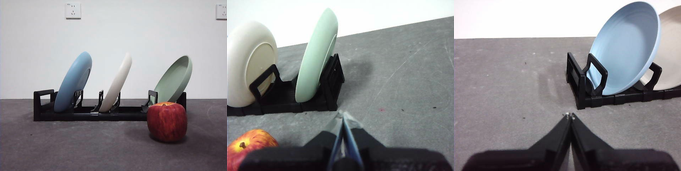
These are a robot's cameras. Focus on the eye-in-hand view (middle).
| approach-axis distance from the gripper tips to the cream-white plate at (248, 60) | 19.5 cm |
| the black plate rack at (330, 86) vs the pale green plate at (317, 57) closer to fingers | The pale green plate |
| approach-axis distance from the gripper tips to the red apple at (248, 147) | 5.0 cm |
| wrist-cam fingertip alignment to the red apple at (248, 147) | Left by 12.3 cm; down by 7.9 cm |
| the cream-white plate at (248, 60) offset from gripper (L/R) | Left by 18.4 cm |
